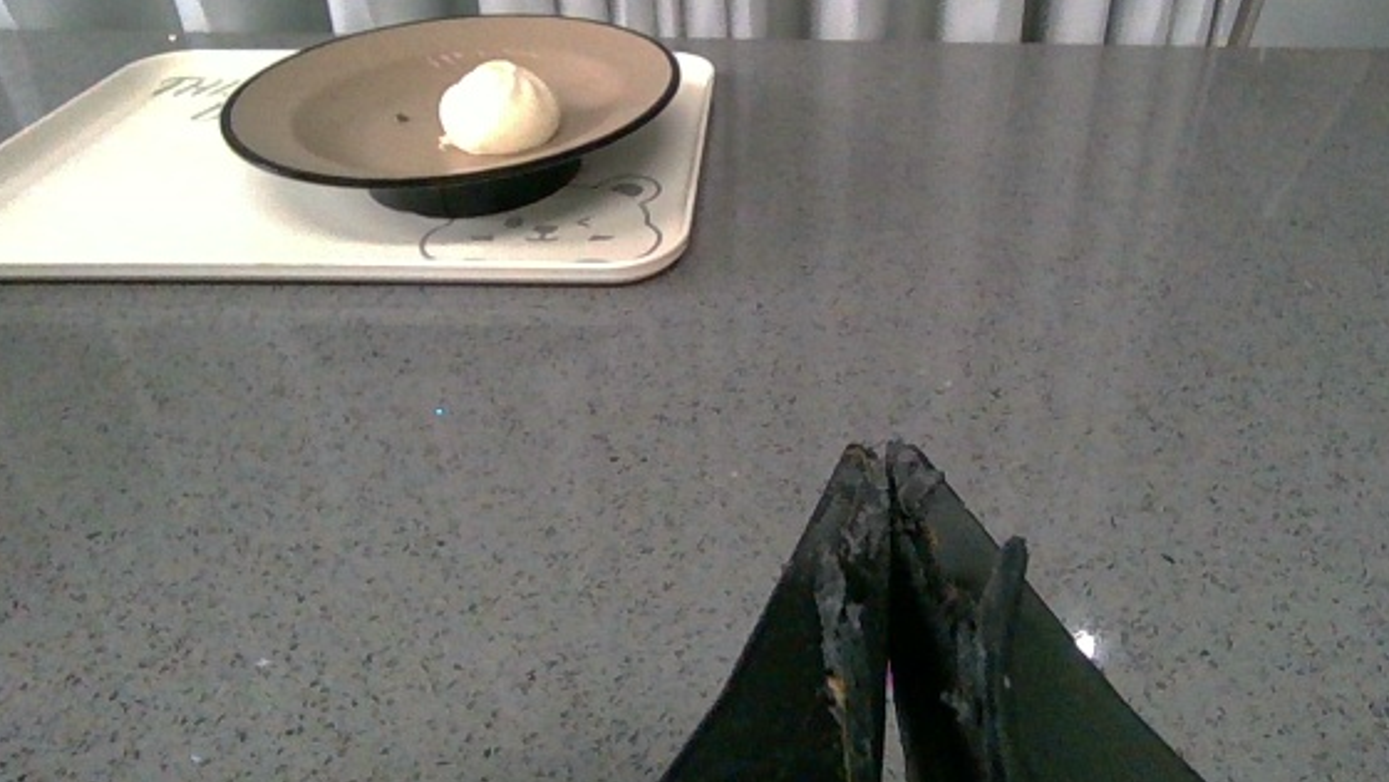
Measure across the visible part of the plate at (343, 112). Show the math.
Physical span ~ 20.4 cm
Opposite edges: (224, 131), (665, 105)
Apparent span = sqrt((665 - 224)**2 + (131 - 105)**2) = 442 px
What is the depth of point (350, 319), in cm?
41.1
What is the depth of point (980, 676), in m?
0.067
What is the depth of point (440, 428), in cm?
35.2
